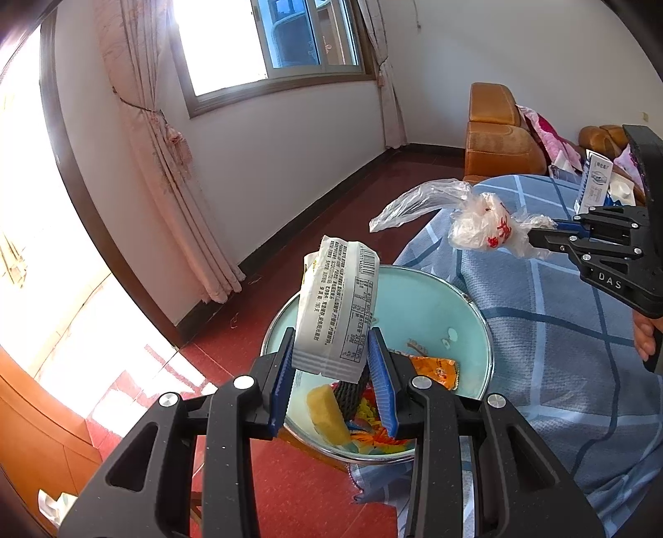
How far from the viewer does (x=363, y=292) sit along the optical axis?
13.1 centimetres

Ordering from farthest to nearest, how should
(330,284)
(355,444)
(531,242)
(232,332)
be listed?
(232,332)
(355,444)
(531,242)
(330,284)

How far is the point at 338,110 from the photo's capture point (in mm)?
1593

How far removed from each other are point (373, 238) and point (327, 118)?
90.3 cm

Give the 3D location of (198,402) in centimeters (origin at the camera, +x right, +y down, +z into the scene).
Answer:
(-4.5, 4.4, 6.9)

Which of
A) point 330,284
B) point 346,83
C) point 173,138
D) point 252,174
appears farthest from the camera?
point 346,83

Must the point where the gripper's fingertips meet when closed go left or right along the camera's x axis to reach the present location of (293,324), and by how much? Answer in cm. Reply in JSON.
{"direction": "left", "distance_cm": 4.3}

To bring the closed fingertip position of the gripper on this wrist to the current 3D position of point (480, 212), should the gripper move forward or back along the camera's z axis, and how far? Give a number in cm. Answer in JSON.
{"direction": "forward", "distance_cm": 5.2}

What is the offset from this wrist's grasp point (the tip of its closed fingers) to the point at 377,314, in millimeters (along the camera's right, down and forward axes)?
(63, 25, 219)

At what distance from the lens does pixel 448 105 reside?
1.913m

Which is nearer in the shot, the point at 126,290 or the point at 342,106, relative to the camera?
the point at 126,290

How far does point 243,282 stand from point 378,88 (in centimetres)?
212.2

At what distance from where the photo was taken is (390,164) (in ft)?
7.643

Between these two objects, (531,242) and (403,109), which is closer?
(531,242)

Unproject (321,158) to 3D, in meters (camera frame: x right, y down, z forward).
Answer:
(-0.071, -0.759, 1.588)

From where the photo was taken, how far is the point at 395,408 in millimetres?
68

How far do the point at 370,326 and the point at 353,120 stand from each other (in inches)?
81.15

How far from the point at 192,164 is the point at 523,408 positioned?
1.065 meters

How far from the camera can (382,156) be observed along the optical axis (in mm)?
2288

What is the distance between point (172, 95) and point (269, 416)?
3.705 ft

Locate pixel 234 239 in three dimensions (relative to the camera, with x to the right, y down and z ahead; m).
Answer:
(-0.478, -0.159, 1.189)

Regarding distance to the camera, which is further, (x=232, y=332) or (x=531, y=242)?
(x=232, y=332)

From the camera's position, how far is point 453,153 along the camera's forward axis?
223.6 cm

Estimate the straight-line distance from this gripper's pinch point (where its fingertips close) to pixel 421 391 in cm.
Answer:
6.6

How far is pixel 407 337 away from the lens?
1.163 feet

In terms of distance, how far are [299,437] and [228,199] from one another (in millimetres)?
1138

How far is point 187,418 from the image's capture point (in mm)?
61
